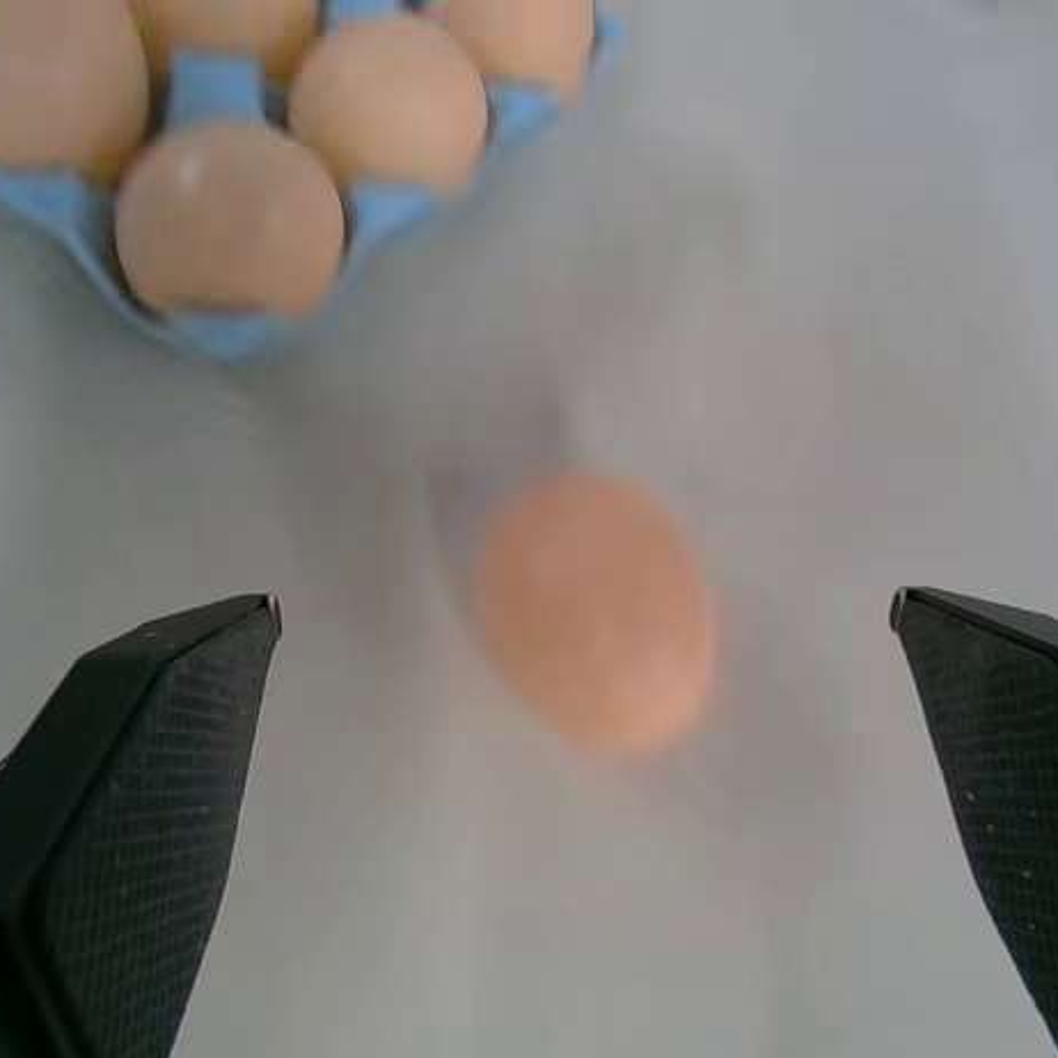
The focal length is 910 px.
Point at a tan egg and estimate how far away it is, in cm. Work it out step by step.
Position in the image: (230, 218)
Edges: (118, 213), (344, 224)
Apparent size = √((344 − 118)² + (224 − 213)²) = 226 px
True size ≈ 4.1 cm
Distance = focal length × true size ÷ apparent size = 910 × 4.1 ÷ 226 = 16.5 cm
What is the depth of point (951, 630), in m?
0.09
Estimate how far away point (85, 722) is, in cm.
6.7
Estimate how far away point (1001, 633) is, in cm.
8.2
